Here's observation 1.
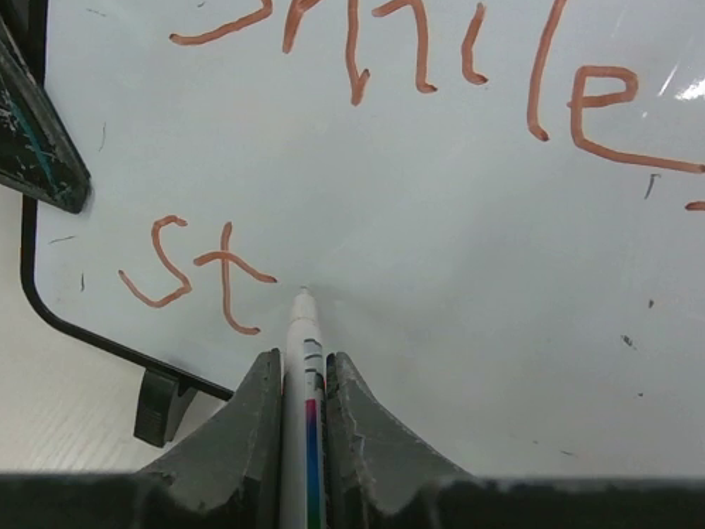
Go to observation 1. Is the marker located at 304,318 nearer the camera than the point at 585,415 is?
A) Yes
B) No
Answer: A) Yes
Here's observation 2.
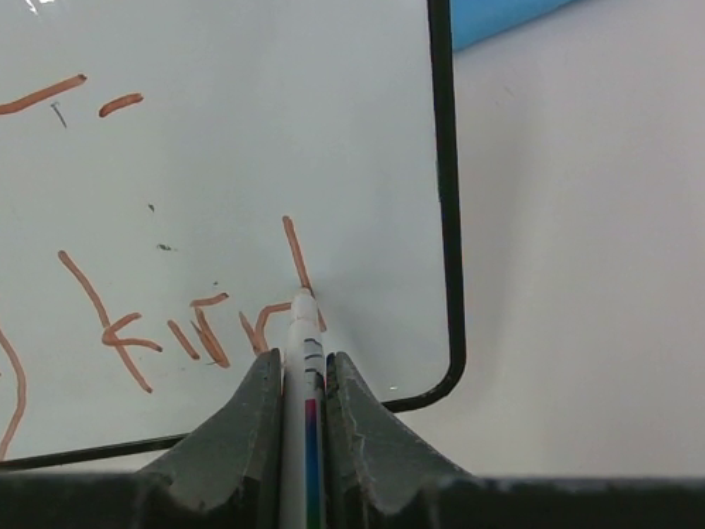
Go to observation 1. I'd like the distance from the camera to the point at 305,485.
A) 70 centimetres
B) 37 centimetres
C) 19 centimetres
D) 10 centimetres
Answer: D) 10 centimetres
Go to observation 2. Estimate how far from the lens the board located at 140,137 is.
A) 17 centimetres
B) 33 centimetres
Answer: A) 17 centimetres
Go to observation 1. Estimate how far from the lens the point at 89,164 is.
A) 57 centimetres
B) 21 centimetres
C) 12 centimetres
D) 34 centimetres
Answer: B) 21 centimetres
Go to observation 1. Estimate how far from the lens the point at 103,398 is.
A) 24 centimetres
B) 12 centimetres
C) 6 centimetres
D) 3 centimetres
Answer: A) 24 centimetres
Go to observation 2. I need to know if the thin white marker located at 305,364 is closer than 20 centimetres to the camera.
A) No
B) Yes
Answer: B) Yes
